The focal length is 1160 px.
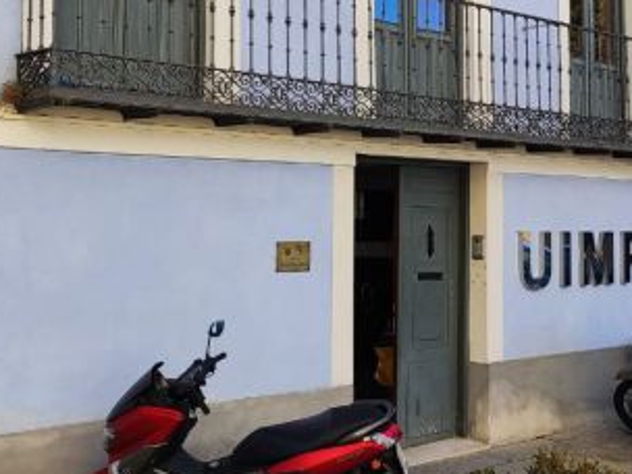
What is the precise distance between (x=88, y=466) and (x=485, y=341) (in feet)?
11.5

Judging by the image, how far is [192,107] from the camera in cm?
667

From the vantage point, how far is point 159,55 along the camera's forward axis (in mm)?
7092

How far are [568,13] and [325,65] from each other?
3.10 metres

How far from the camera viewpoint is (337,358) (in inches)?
312

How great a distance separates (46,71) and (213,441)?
2460 millimetres

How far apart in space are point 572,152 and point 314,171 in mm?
2862

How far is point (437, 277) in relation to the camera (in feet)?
29.9

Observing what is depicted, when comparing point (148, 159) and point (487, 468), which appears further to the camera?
point (487, 468)

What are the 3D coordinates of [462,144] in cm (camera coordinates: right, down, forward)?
(111, -70, 878)

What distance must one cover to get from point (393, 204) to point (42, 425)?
3411mm

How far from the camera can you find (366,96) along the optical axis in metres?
7.92

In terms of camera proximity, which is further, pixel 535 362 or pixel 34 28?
pixel 535 362

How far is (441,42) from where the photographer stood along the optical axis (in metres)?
8.81

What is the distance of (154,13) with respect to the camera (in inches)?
278

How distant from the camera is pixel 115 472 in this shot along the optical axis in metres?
6.10

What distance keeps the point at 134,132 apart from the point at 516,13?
364 centimetres

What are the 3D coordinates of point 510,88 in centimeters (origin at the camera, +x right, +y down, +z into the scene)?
(154, -118, 909)

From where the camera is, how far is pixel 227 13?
7193 mm

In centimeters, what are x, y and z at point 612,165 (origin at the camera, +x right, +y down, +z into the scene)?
(261, -62, 1005)
